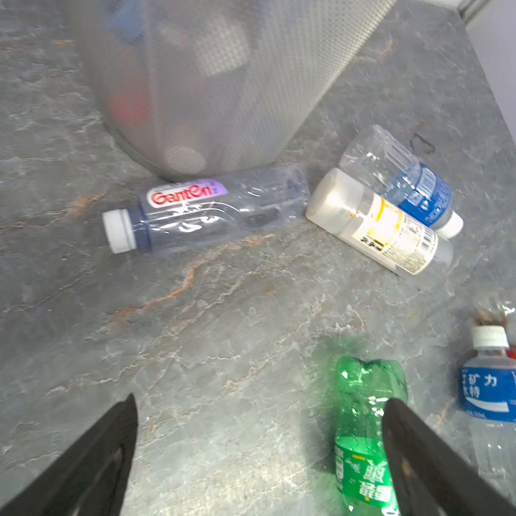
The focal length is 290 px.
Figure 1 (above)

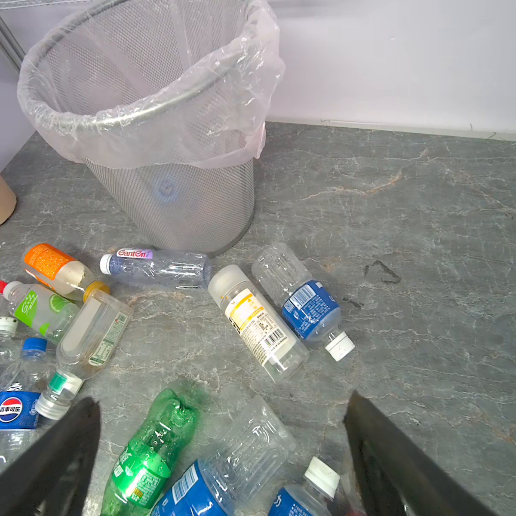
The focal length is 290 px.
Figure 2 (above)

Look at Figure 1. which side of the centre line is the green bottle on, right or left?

right

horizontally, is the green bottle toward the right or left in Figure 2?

left

